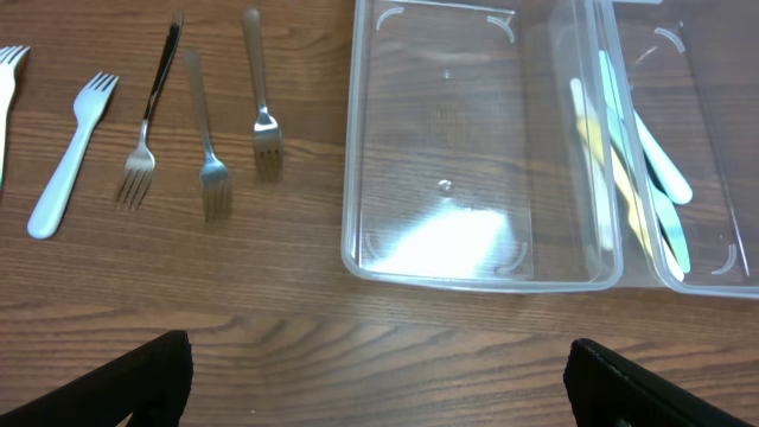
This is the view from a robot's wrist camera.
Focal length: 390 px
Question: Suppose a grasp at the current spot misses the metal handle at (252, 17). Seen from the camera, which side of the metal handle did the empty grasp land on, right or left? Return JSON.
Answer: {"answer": "right"}

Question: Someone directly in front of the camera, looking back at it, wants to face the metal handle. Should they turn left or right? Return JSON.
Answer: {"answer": "right"}

